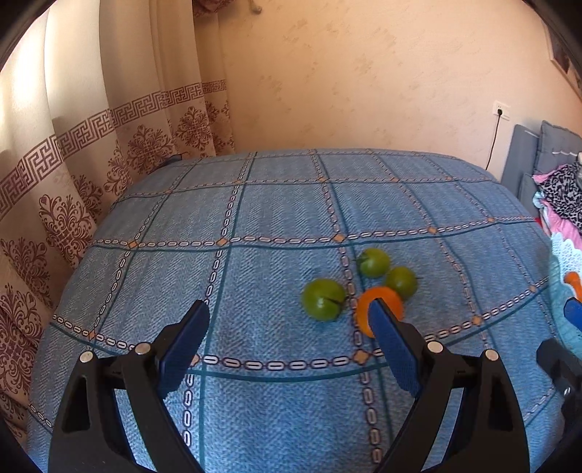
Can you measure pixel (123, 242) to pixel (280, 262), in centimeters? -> 21 centimeters
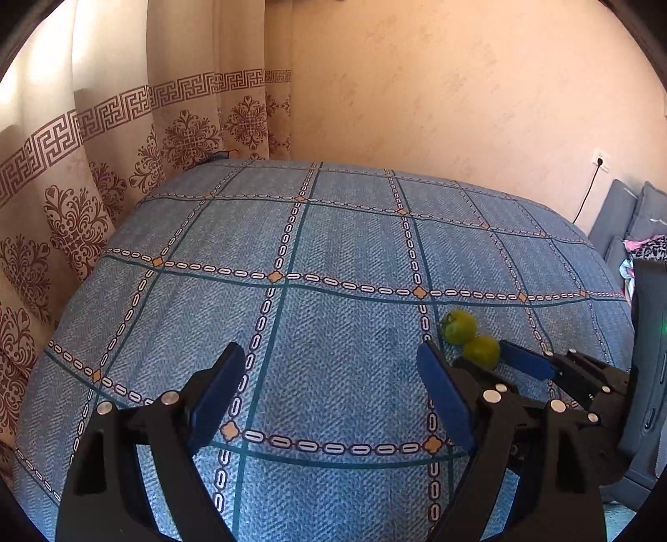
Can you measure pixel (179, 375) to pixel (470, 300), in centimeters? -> 25 centimeters
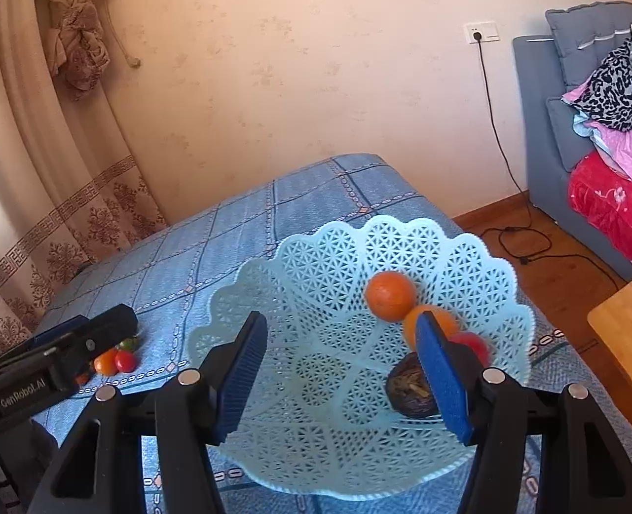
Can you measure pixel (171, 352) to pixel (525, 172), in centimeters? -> 164 centimeters
